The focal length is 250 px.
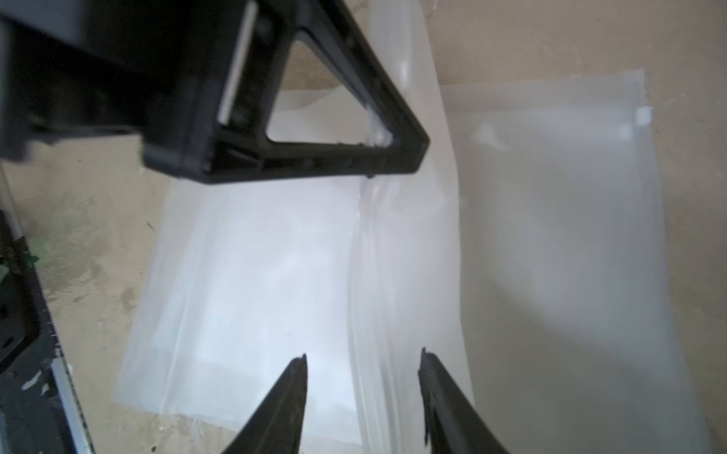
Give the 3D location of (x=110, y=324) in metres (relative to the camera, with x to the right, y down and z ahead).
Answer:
(-0.225, 0.082, 0.228)

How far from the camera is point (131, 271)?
242 mm

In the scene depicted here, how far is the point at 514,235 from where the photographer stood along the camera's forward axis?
0.593 ft

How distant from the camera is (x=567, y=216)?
17.7 cm

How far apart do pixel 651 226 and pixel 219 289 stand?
0.316m

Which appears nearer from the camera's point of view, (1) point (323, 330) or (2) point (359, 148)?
(2) point (359, 148)

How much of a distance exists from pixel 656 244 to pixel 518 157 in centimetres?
9.6

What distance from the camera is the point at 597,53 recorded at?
21.5 cm

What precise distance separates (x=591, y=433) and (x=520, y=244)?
103 millimetres

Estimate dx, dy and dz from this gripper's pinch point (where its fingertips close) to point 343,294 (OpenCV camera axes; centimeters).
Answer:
(-1.4, -0.2, 9.8)

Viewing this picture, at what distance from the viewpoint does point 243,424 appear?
17.8 centimetres

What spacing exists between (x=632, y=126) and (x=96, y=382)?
1.518ft

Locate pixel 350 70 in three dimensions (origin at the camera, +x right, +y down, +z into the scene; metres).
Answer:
(-0.004, -0.046, 0.082)

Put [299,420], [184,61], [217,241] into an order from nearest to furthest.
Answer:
[184,61] < [299,420] < [217,241]

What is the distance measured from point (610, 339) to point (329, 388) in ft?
0.577

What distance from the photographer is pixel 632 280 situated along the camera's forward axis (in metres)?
0.158

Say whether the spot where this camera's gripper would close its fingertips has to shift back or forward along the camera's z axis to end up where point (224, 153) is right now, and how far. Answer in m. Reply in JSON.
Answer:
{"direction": "back", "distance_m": 0.027}

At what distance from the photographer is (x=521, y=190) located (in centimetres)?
19.0

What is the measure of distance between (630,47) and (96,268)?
51.8cm

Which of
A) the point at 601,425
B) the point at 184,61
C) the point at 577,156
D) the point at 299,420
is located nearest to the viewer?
the point at 184,61

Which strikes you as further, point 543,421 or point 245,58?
point 543,421

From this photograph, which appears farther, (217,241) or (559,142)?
(217,241)

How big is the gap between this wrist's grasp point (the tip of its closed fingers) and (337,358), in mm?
93

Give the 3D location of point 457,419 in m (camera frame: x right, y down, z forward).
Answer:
(0.025, 0.046, 0.065)

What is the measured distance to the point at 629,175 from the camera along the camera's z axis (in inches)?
6.99

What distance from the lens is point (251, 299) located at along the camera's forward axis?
0.676 ft

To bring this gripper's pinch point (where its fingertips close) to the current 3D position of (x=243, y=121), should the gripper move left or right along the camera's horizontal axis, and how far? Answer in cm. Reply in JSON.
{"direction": "left", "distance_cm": 3.4}
